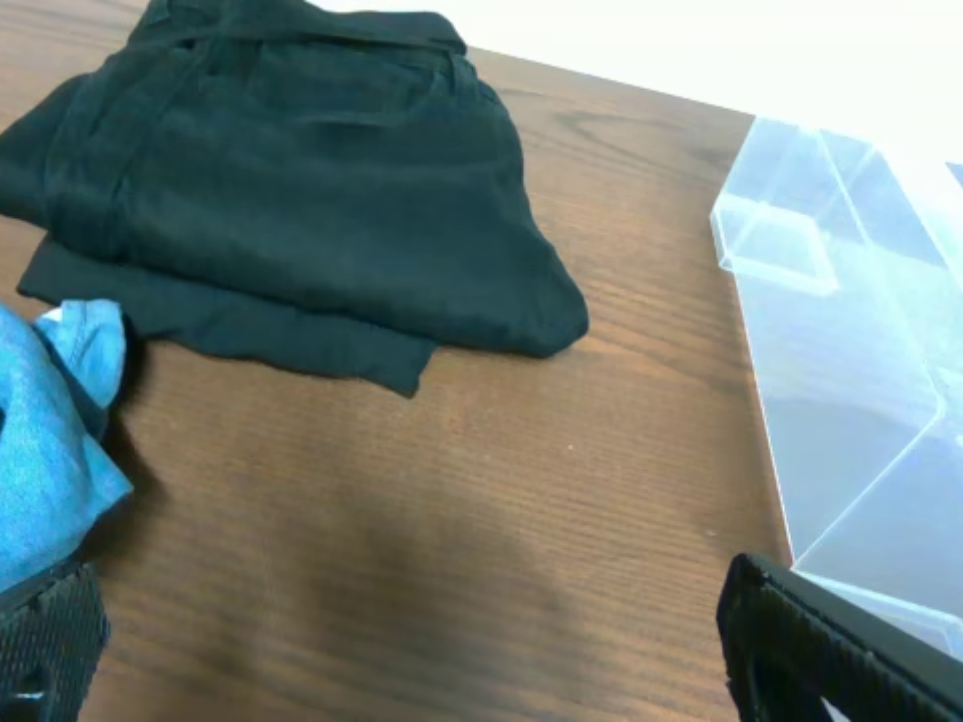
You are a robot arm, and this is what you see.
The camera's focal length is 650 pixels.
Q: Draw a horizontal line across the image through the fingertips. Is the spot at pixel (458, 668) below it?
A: yes
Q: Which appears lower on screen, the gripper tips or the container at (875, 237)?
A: the gripper tips
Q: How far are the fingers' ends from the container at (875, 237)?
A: 241mm
